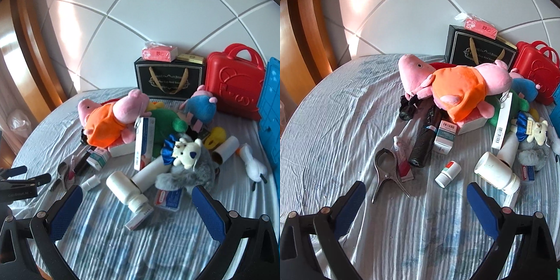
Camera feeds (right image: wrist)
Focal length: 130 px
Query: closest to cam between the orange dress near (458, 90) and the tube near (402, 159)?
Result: orange dress
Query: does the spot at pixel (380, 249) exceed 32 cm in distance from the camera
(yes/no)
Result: no
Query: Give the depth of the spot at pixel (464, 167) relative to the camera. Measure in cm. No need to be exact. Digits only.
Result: 27
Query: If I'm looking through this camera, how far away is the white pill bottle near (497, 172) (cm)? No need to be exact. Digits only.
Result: 22
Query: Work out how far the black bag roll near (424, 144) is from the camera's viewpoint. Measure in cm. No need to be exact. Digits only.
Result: 26
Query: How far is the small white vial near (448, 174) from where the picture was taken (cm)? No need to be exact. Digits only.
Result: 24
